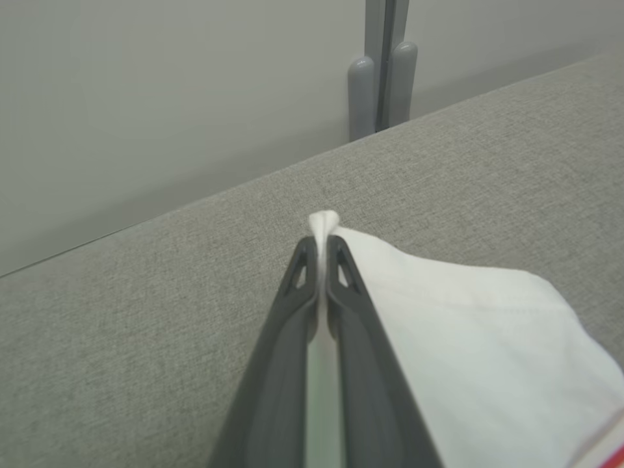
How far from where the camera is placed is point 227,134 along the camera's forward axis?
1.463 ft

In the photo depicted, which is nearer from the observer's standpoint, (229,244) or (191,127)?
(229,244)

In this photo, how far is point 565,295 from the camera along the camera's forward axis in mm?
126

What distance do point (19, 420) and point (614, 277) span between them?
0.27 metres

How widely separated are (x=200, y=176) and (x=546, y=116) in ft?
1.40

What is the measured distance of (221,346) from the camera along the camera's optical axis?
0.462 ft

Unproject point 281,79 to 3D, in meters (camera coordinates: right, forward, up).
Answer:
(-0.039, 0.406, 0.199)

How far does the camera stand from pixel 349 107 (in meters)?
0.47

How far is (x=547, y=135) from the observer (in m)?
0.18

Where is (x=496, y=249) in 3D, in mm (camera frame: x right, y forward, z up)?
(86, 142, -8)

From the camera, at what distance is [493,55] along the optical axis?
467mm

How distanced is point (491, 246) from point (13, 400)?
22.8 cm

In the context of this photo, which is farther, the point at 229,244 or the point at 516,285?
the point at 229,244

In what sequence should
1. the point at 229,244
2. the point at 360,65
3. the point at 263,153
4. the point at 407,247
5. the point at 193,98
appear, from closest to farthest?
the point at 407,247
the point at 229,244
the point at 193,98
the point at 360,65
the point at 263,153

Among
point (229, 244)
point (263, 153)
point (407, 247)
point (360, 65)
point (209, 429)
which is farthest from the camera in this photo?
point (263, 153)

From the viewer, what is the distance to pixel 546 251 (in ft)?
0.45

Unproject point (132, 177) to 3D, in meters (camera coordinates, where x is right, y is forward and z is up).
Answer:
(-0.233, 0.419, 0.073)

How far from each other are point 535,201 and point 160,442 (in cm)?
19.8

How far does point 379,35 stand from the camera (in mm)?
392

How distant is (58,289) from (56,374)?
0.05 metres

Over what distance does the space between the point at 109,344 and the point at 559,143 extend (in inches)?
10.18

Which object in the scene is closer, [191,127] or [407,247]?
[407,247]

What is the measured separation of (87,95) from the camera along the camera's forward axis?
1.022 feet
